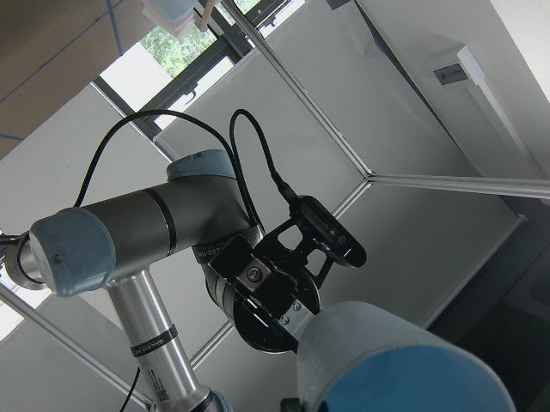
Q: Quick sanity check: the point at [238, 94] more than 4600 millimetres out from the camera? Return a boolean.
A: False
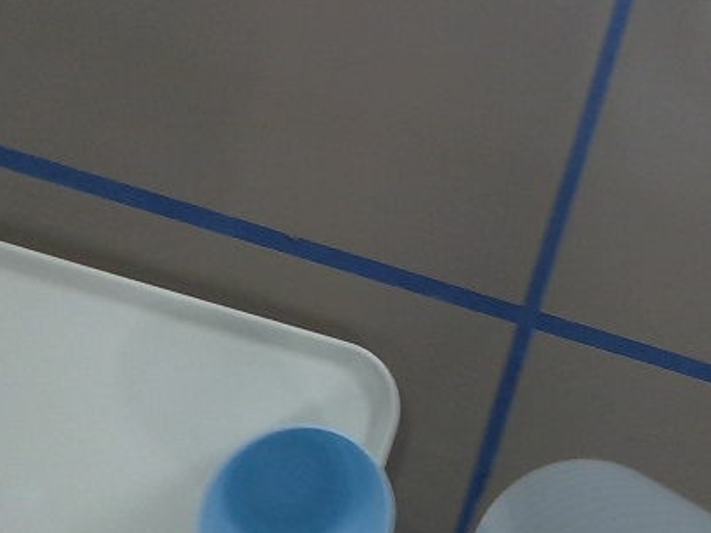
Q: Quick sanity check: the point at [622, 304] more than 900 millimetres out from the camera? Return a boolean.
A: False
